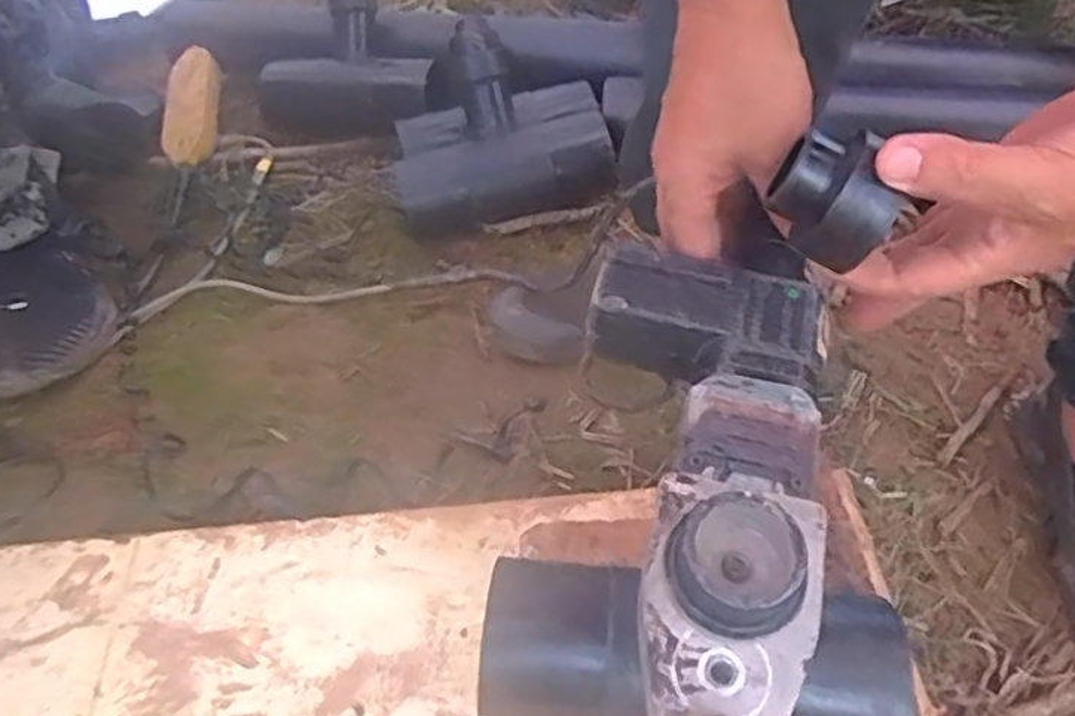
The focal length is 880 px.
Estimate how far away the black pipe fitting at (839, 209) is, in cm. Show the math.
Edge pixels: (884, 140), (789, 247)
True size: about 6.3 cm
Size in the image = sqrt((884 - 789)^2 + (247 - 140)^2) = 143 px
Depth = focal length * true size / size in the image = 880 * 6.3 / 143 = 38.8 cm
